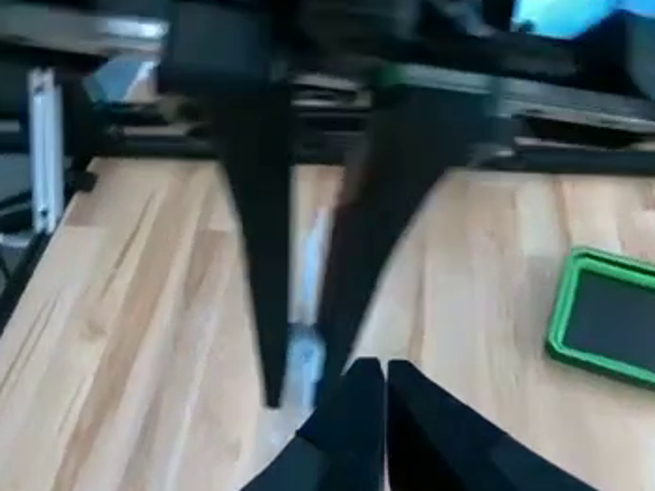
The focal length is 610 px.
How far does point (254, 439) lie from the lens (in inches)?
17.36

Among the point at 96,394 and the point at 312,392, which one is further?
the point at 96,394

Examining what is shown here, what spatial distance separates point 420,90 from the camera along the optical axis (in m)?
0.126

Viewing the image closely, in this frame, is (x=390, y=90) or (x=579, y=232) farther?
(x=579, y=232)

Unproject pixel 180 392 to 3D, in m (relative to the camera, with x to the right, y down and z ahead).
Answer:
(-0.116, 0.117, 0.470)

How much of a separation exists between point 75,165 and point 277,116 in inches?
22.94

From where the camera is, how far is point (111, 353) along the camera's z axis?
1.630 feet

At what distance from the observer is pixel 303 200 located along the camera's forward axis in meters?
0.602

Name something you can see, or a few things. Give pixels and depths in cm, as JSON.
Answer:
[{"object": "flat green tray", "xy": [629, 323], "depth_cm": 47.8}]

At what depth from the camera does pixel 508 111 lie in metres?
0.135

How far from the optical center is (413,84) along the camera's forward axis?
0.129 metres

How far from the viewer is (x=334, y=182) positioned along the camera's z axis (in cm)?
61.6

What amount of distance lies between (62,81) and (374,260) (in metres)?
0.557

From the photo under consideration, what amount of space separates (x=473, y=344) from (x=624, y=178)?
25.3cm

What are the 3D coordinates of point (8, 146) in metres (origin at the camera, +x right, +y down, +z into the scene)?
(-0.353, -0.108, 0.670)

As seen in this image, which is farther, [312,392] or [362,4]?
[312,392]

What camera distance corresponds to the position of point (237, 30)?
124 mm

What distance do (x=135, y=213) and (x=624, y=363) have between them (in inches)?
18.13
